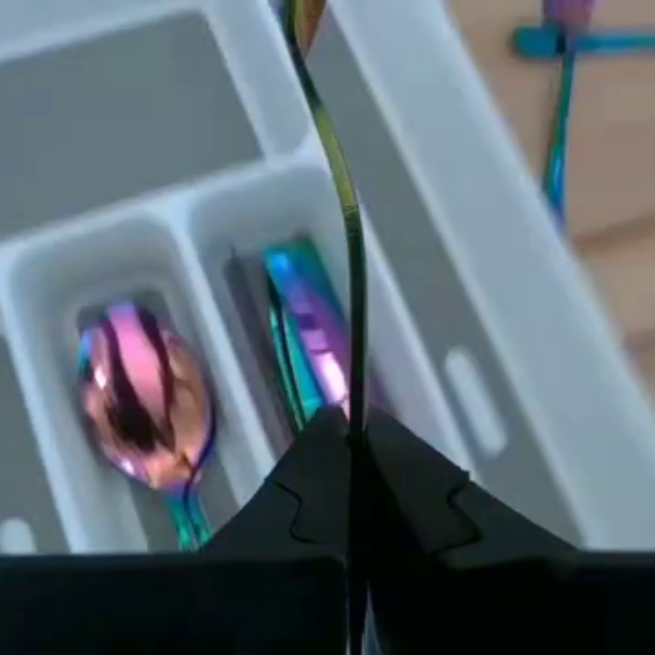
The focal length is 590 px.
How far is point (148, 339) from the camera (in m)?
0.20
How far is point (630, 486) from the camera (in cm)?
22.3
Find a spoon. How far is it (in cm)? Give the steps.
Location: (146, 399)
Edge pixels: (98, 449), (212, 404)
Size in the image = sqrt((212 - 98)^2 + (449 - 404)^2) = 123 px
Physical size: about 4.0 cm
Depth = focal length * physical size / size in the image = 590 * 4.0 / 123 = 19.2 cm
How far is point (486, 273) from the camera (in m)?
0.24
